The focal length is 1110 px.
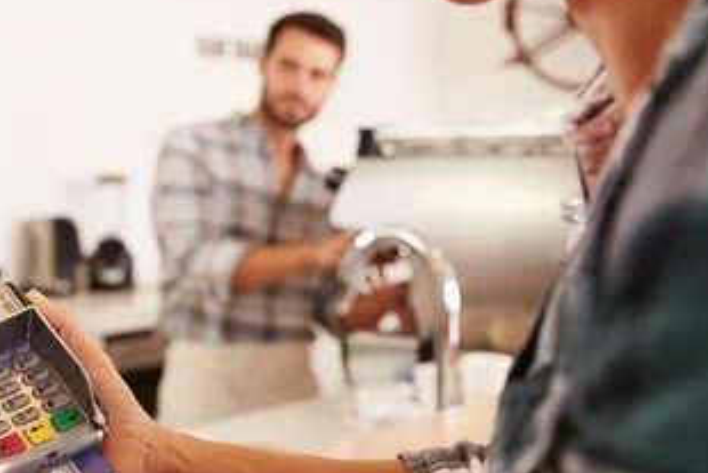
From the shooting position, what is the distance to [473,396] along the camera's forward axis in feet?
6.12

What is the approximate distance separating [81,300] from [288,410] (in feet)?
6.39

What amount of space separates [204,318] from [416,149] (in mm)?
1023

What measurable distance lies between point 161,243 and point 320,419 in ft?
3.30

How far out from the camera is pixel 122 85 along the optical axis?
4192mm

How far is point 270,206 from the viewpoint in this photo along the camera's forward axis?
2.96 meters

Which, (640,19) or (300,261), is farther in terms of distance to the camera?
(300,261)

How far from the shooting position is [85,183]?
410cm

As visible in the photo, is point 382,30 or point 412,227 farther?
point 382,30

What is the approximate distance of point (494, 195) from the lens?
6.33 feet

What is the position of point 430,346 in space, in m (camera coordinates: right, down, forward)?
(0.14, 0.21, 2.14)

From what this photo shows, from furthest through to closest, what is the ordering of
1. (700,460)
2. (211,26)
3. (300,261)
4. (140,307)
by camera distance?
1. (211,26)
2. (140,307)
3. (300,261)
4. (700,460)

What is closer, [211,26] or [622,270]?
[622,270]

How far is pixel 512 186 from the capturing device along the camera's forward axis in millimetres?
1926

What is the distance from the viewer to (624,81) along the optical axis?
1.87ft

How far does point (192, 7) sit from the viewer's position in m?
4.46

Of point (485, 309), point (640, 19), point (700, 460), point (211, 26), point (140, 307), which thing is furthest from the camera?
point (211, 26)

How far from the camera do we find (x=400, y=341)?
218cm

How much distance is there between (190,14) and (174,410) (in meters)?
2.01

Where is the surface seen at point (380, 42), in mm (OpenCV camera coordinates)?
(129, -956, 5463)

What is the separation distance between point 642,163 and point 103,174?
3893 mm

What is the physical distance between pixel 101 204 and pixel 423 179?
7.89 ft

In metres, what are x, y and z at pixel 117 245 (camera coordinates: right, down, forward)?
(-0.87, 0.04, 4.06)
